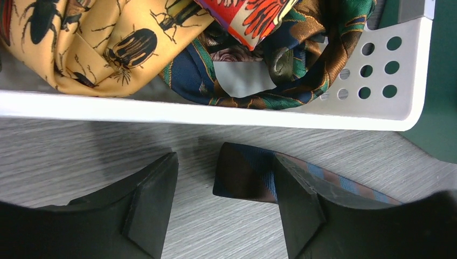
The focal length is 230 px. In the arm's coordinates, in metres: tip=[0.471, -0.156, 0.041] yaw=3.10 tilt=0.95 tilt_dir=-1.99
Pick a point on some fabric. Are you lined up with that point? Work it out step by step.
Fabric: pixel (97, 45)
Going straight down, the gripper lands at: (219, 157)
Gap right in the image ≈ -0.069 m
Gap up in the image ≈ 0.053 m
Image right, in the arm's axes = (cos(yaw), sin(yaw)) = (cos(3.10), sin(3.10)) = (-0.999, 0.042)
Image up, in the arm's axes = (-sin(yaw), cos(yaw)) = (-0.042, -0.999)
Move = gap right × image right + gap up × image up = -0.069 × (-0.999, 0.042) + 0.053 × (-0.042, -0.999) = (0.067, -0.056) m
New position = tip + move = (0.471, -0.156) + (0.067, -0.056) = (0.538, -0.212) m
Distance to move = √(0.067² + (-0.056)²) = 0.087 m
Lined up (within 0.02 m)? 0.087 ≥ 0.02, so no
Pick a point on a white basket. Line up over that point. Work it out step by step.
White basket: pixel (375, 113)
Going straight down, the gripper lands at: (219, 157)
Gap right in the image ≈ 0.088 m
Gap up in the image ≈ 0.029 m
Image right, in the arm's axes = (cos(yaw), sin(yaw)) = (cos(3.10), sin(3.10)) = (-0.999, 0.042)
Image up, in the arm's axes = (-sin(yaw), cos(yaw)) = (-0.042, -0.999)
Move = gap right × image right + gap up × image up = 0.088 × (-0.999, 0.042) + 0.029 × (-0.042, -0.999) = (-0.089, -0.025) m
New position = tip + move = (0.471, -0.156) + (-0.089, -0.025) = (0.382, -0.181) m
Distance to move = √((-0.089)² + (-0.025)²) = 0.092 m
Lined up to begin with (within 0.02 m)? 0.092 ≥ 0.02, so no
